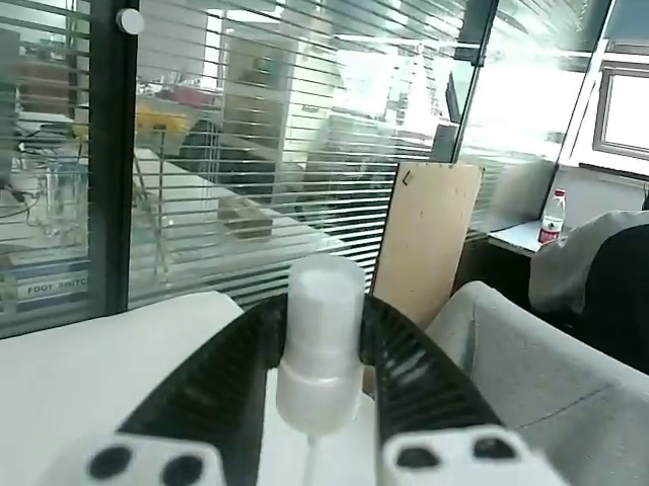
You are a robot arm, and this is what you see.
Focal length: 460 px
### the depth at point (406, 86)? [m] Answer in JSON.
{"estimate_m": 1.06}

### What is the distance between the slatted blinds at (304, 153) and point (451, 450), measured point to point? [m] Answer in JSON.
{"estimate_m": 0.86}

### Between point (485, 200) and the slatted blinds at (304, 153), which is further from where the shot was taken? Answer in JSON.
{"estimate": "point (485, 200)"}

### Say the depth of point (502, 85). [m] Answer in JSON.
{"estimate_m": 1.38}

### What is the distance between the camera and point (616, 162)? [m] Answer in JSON.
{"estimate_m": 1.98}

### what depth is point (408, 224) at
[m] Answer in JSON.
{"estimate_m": 1.26}

### which of point (602, 196) and point (451, 450) does the camera see from farther away
Answer in JSON.
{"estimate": "point (602, 196)"}

